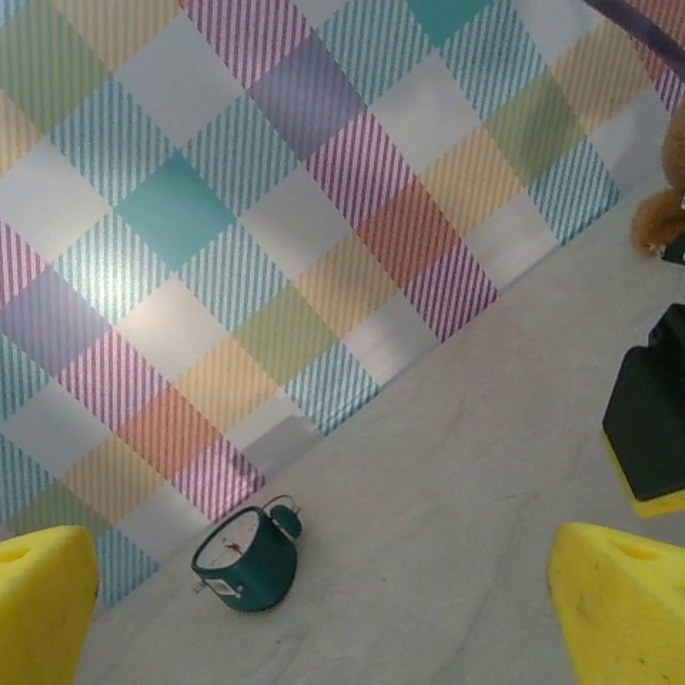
### Quick one, camera's view: which side of the clock is farther from the gripper, right or left?
a: left
b: right
a

### If the gripper's shell got scuffed by the clock, which side, left or right in the camera's view, would the scuff least likely be on?
a: left
b: right
b

